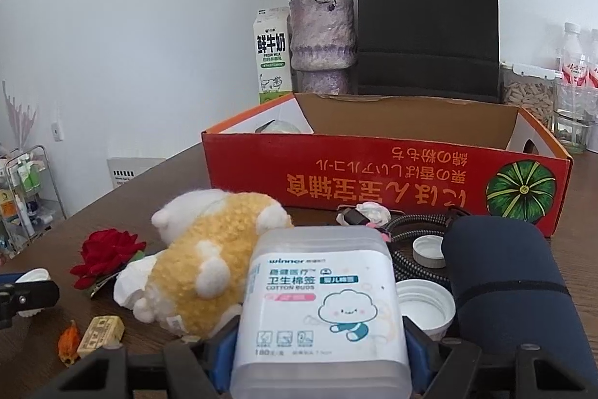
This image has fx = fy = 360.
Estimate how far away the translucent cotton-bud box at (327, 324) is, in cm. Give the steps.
Physical span ≈ 5.2 cm
Endpoints: (239, 324), (403, 324)
Apparent span = 403 - 239 = 164 px
Depth = focal length × physical span / apparent span = 360 × 5.2 / 164 = 11.4 cm
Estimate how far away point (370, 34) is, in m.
0.580
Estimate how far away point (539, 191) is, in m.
0.250
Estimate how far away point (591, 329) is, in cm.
17.6
